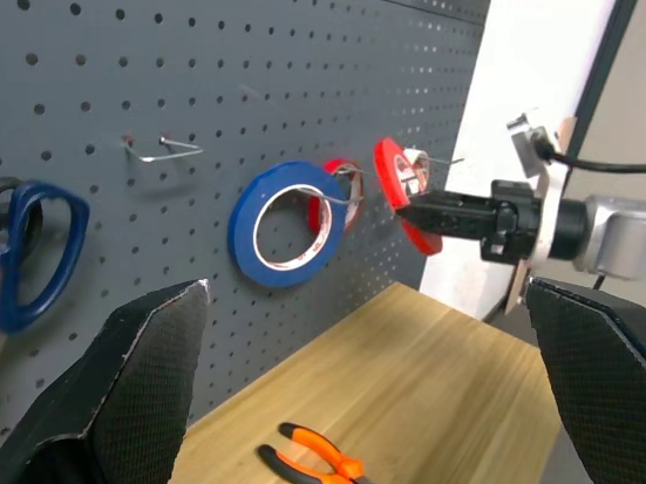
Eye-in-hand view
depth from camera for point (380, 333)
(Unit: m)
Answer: It's roughly 0.609 m from the lens.
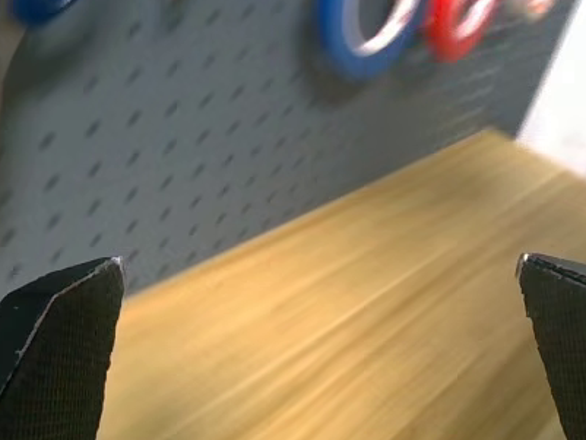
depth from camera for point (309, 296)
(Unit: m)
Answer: It's roughly 0.415 m from the lens.
